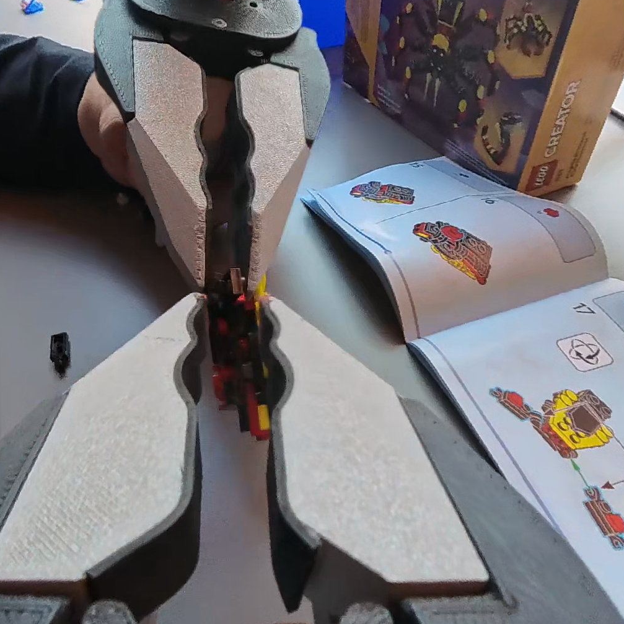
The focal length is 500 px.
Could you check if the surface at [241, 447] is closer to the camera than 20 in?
yes
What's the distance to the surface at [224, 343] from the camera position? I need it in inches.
About 5.6 in.
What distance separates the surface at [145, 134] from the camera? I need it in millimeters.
162 mm.
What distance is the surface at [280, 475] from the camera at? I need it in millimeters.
The camera is 77 mm from the surface at [280, 475].
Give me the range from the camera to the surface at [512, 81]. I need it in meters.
Roughly 0.275 m.
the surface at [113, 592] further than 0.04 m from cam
yes
